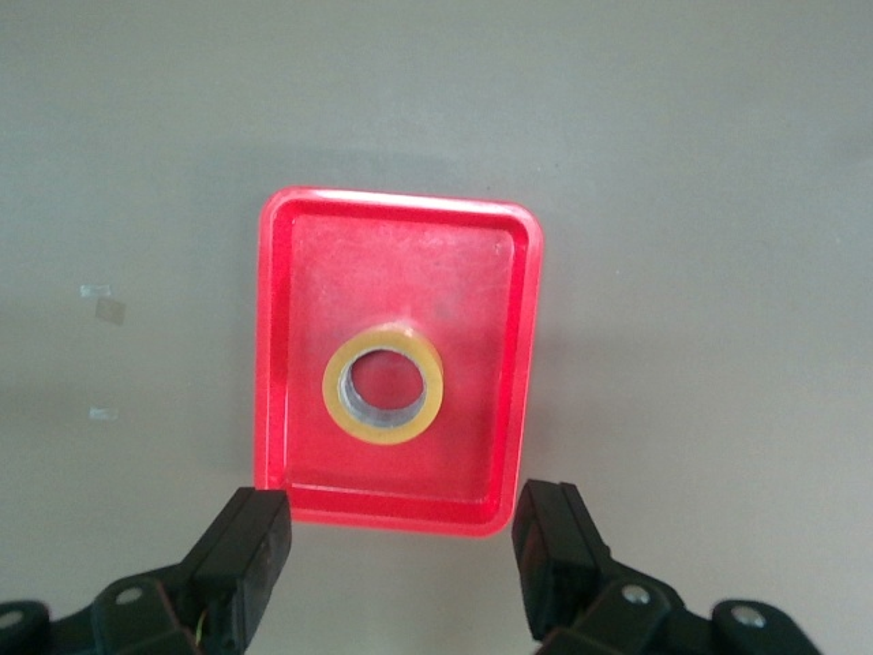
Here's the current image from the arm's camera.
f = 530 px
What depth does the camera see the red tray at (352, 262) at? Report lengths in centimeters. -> Estimated at 52.0 centimeters.
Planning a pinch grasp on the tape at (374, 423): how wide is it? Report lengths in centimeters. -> About 11.2 centimeters across.
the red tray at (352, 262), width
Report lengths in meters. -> Something like 0.263 meters.
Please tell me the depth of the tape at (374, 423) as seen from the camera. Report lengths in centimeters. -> Estimated at 50.7 centimeters.
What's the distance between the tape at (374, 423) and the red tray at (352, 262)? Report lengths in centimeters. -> ~15.8 centimeters
